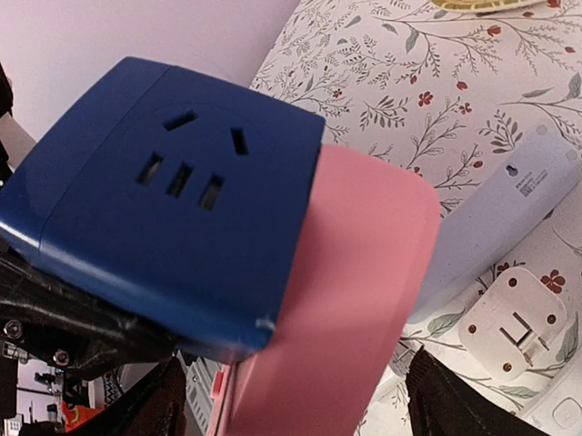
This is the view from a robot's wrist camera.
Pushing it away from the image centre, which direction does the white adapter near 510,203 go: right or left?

right

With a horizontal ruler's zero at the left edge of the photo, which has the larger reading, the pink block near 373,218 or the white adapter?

the white adapter

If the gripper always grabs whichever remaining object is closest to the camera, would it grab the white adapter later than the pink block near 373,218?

yes

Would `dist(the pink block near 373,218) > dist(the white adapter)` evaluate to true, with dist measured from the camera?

no

